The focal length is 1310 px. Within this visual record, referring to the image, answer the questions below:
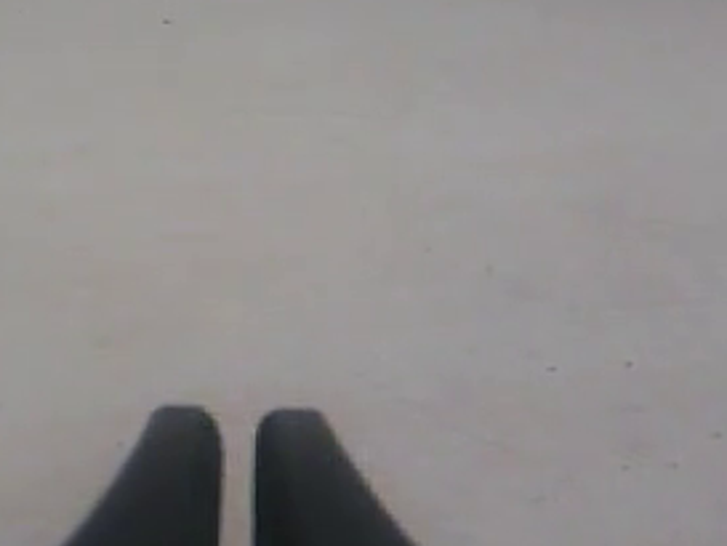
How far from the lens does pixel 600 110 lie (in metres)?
0.49

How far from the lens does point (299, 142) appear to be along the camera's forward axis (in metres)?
0.47

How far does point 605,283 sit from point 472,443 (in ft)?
0.27

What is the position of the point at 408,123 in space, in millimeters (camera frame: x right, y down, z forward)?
(17, -55, 487)

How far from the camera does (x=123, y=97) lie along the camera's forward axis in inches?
19.61

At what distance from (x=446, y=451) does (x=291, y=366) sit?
0.175 feet

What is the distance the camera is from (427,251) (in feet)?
1.40

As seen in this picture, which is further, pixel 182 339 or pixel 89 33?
pixel 89 33

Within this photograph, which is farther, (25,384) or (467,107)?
(467,107)

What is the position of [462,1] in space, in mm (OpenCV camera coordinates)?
(42, -117, 562)

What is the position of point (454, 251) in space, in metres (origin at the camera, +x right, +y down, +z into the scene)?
(0.029, -0.007, 0.426)

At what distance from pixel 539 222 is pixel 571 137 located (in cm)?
5.4

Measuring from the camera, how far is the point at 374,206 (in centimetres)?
44.5

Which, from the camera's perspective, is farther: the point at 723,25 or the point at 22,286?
the point at 723,25

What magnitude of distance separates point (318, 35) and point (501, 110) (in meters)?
0.09

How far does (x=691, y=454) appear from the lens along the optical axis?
36.1cm

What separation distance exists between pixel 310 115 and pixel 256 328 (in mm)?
121

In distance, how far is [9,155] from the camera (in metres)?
0.47

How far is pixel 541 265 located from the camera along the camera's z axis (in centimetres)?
42.2

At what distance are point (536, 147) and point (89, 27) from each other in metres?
0.20

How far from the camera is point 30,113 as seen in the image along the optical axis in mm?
489
